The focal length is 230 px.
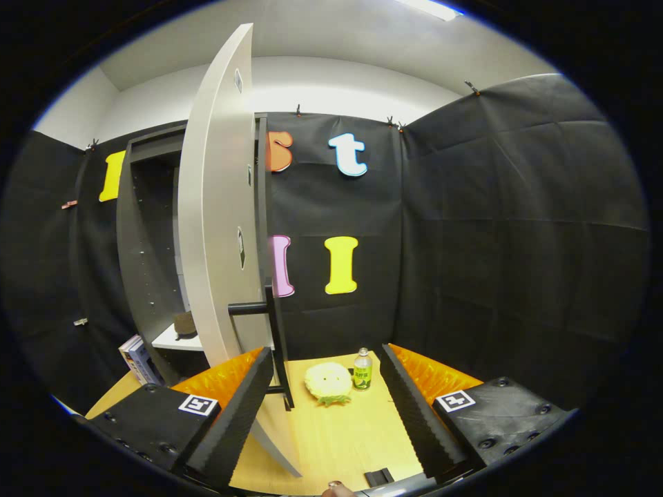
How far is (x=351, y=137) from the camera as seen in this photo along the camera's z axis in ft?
3.460

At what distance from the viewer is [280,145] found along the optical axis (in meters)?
0.971

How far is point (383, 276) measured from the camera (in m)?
1.150

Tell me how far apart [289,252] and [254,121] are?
71.6 cm

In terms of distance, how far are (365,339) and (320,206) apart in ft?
2.817

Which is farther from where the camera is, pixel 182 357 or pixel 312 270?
pixel 312 270

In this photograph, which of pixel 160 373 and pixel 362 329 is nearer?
pixel 160 373

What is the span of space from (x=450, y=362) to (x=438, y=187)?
2.983 feet

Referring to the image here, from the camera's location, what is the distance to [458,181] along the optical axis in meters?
0.789

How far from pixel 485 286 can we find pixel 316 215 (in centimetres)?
80.6

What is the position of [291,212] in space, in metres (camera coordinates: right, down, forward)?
(-0.185, -0.193, 1.020)

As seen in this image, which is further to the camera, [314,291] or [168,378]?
[314,291]

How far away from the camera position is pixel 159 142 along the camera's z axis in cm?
37.1

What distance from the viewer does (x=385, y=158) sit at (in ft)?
3.605

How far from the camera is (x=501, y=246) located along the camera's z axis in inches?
24.66

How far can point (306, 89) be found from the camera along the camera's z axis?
964 millimetres

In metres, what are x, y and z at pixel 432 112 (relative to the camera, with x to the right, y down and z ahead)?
(0.492, -0.765, 0.826)
